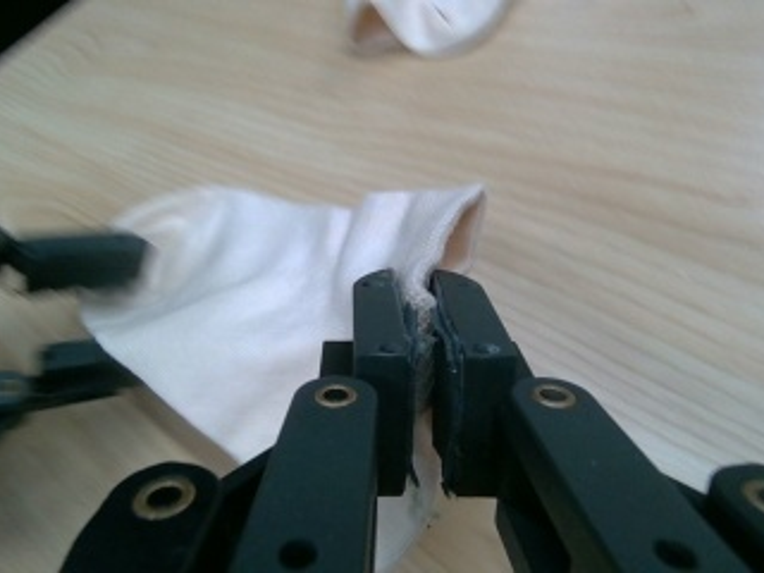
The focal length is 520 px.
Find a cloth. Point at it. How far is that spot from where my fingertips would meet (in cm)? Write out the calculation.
Where the fingertips would meet: at (412, 316), depth ≈ 11.2 cm
Cloth: at (438, 27), depth ≈ 24.2 cm
Ahead = object depth − fingertip depth = 24.2 − 11.2 = 13.0 cm
Right of the fingertips ≈ 2.2 cm
Down from the fingertips ≈ -12.8 cm
Total distance = √(ahead² + right² + down²) = √(13.0² + 2.2² + (-12.8)²) = 18.4 cm
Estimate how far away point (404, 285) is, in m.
0.11
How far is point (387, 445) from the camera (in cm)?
7.8
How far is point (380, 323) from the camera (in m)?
0.09
